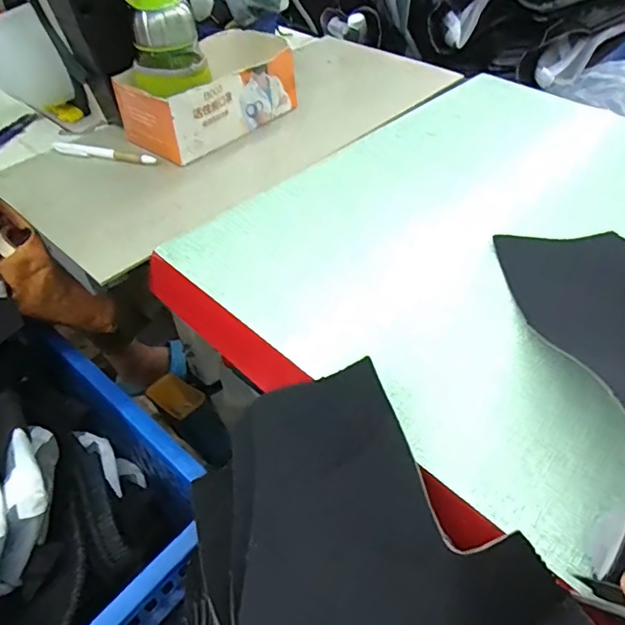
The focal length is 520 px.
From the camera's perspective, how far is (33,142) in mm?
641

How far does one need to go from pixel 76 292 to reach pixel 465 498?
1.515 ft

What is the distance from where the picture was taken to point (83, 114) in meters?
0.661

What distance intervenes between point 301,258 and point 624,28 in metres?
0.894

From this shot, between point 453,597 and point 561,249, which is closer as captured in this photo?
point 453,597

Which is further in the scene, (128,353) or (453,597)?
(128,353)

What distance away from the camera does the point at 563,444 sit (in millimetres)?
314

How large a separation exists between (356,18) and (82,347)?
102.2 centimetres

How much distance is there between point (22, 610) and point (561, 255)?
541 mm

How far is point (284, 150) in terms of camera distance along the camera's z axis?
1.997ft

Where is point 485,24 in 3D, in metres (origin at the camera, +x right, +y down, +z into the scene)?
(0.325, -0.541, 0.973)

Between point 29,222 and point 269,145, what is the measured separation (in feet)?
0.888

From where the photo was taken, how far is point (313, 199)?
52.2 centimetres

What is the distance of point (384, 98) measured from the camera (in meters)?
0.700

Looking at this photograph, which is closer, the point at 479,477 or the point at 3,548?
the point at 479,477

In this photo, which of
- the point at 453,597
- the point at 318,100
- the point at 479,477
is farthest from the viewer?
the point at 318,100

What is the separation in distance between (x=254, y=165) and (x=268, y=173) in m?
0.018

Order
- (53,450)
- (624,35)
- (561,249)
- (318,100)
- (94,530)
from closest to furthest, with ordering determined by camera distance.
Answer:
(561,249)
(94,530)
(53,450)
(318,100)
(624,35)

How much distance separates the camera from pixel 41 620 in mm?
423

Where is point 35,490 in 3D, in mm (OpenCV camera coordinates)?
(-232, 149, 433)

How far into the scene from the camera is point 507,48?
107.9 cm

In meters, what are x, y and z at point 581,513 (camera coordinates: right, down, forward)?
(0.148, 0.110, 0.284)

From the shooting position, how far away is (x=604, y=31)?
960 mm
